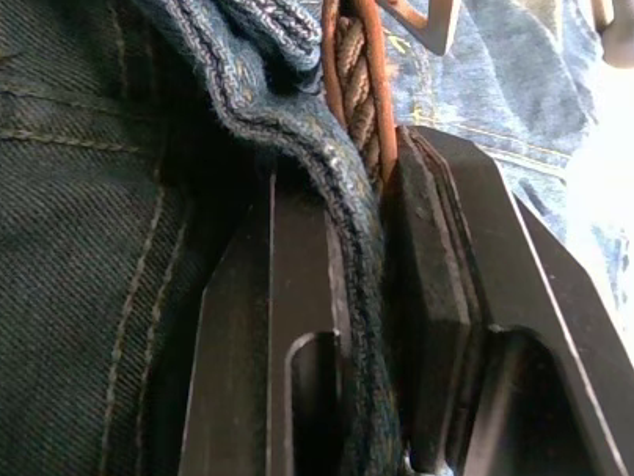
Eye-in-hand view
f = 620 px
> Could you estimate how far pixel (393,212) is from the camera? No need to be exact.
Estimated at 3 in.
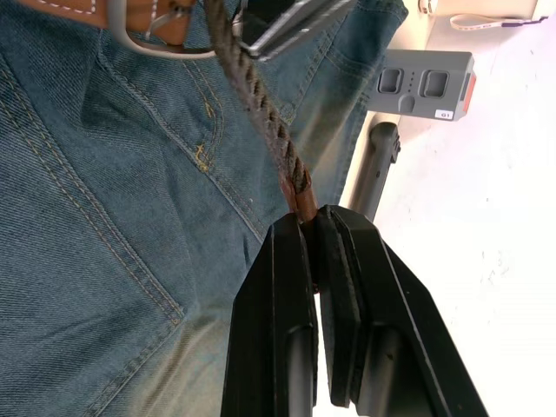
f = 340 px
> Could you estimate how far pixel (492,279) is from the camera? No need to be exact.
Estimated at 22 in.
